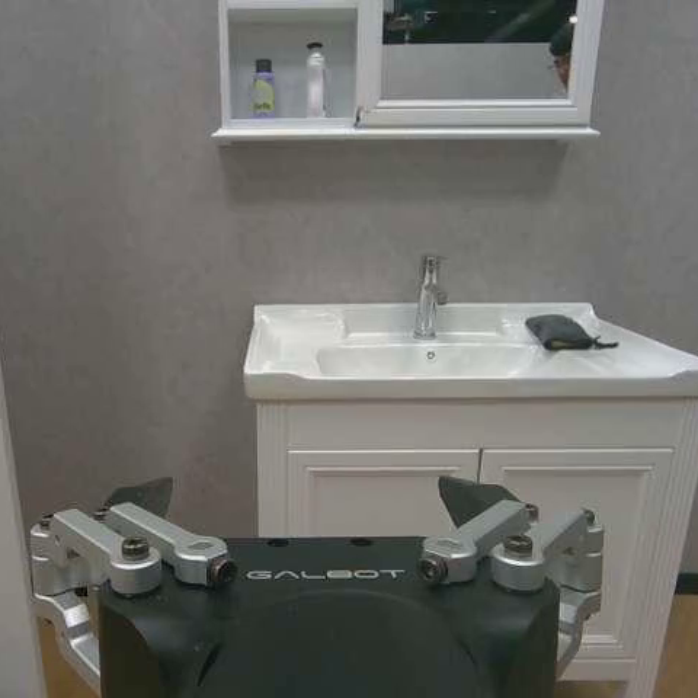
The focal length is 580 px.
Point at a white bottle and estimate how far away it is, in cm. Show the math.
Pixel: (314, 61)
Edges: (316, 42), (316, 117)
Apparent size = 117 − 42 = 75 px
Actual size ≈ 14.8 cm
Distance from the camera = focal length × actual size / apparent size = 580 × 14.8 / 75 = 114.5 cm
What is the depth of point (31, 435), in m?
1.48
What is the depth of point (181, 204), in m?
1.33
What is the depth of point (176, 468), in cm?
149.5
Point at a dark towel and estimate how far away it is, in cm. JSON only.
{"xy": [557, 333], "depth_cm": 122.2}
